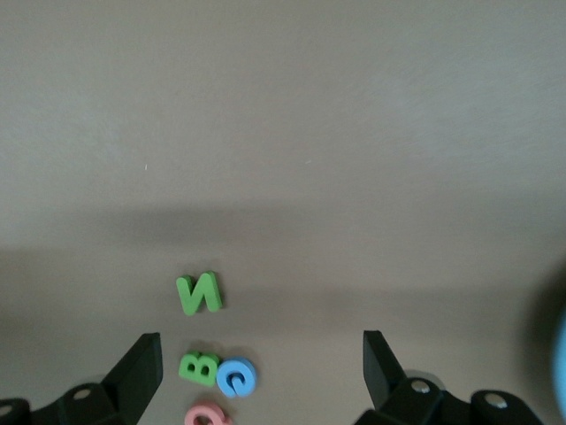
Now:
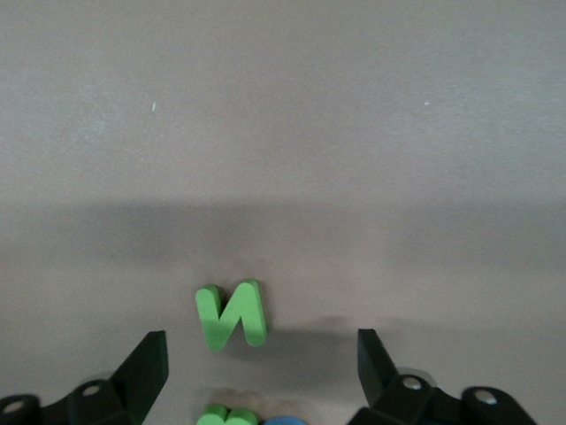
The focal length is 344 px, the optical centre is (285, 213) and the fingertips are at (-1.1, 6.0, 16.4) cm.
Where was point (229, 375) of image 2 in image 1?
[199, 331]
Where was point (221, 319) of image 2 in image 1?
[192, 295]
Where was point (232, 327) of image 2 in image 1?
[199, 300]
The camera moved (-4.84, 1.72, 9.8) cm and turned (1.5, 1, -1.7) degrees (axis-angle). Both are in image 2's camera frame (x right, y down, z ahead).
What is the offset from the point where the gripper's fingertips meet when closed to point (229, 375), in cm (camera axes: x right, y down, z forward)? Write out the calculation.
Same point in image 1: (199, 331)
Lens distortion: small
With the camera's turn undone = (199, 331) rotated by (-1.5, -1, 1.7) degrees = (188, 339)
Shift in x = 188 − 229 = -41 px
Pixels from centre = 188 − 285 = -97 px
Depth = (focal length × move right − pixels from centre × move ahead) ÷ shift = (344 × (-4.84) − (-97) × 9.8) ÷ (-41) = (-1664.96 − (-950.6)) ÷ (-41) = -714.36 ÷ (-41) = 17.4 cm
Right of the camera = (x − centre x) × depth ÷ focal length = (229 − 285) × 17.4 ÷ 344 = -2.8 cm
Down from the camera = (y − centre y) × depth ÷ focal length = (375 − 213) × 17.4 ÷ 344 = 8.2 cm
Offset = (right, down, depth) − fingertips = (-2.8, 8.2, 17.4) − (-1.1, 6.0, 16.4) = (-1.7, 2.2, 1.0) cm
Between the fingers? no
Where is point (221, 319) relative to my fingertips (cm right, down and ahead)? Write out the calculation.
Same point in image 1: (192, 295)
Lens distortion: small
With the camera's turn undone = (192, 295) rotated by (-1.5, -1, 1.7) degrees = (182, 302)
Shift in x = 182 − 221 = -39 px
Pixels from centre = 182 − 285 = -103 px
Depth = (focal length × move right − pixels from centre × move ahead) ÷ shift = (344 × (-4.84) − (-103) × 9.8) ÷ (-39) = (-1664.96 − (-1009.4)) ÷ (-39) = -655.56 ÷ (-39) = 16.8 cm
Right of the camera = (x − centre x) × depth ÷ focal length = (221 − 285) × 16.8 ÷ 344 = -3.1 cm
Down from the camera = (y − centre y) × depth ÷ focal length = (319 − 213) × 16.8 ÷ 344 = 5.2 cm
Offset = (right, down, depth) − fingertips = (-3.1, 5.2, 16.8) − (-1.1, 6.0, 16.4) = (-2.0, -0.8, 0.4) cm
Between the fingers? maybe
